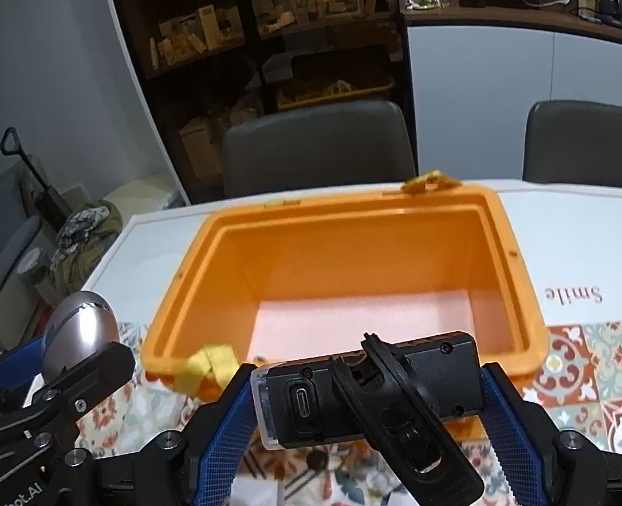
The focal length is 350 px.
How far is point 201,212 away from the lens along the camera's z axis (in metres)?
0.690

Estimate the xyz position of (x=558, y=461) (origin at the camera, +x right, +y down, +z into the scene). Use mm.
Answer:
(57, 49, 57)

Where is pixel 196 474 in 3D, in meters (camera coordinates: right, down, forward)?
(-0.030, 0.051, 0.070)

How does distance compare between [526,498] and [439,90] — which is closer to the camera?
[526,498]

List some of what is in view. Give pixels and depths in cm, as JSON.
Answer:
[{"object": "yellow strap", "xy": [213, 362], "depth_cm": 22.4}, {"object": "black rectangular gadget", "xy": [370, 393], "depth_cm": 9.4}]

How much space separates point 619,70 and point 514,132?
0.409 m

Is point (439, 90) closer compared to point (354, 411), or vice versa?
point (354, 411)

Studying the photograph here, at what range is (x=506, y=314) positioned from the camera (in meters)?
0.220

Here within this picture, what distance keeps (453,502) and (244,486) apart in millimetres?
264

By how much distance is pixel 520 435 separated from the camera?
6.9cm

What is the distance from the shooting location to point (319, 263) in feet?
1.264

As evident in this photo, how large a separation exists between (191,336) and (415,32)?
2.704ft

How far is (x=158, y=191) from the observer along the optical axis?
4.833 ft

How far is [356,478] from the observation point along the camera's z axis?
273 millimetres

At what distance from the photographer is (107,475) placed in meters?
0.068

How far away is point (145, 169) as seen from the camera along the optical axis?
65.01 inches

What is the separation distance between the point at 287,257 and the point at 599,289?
0.392 m
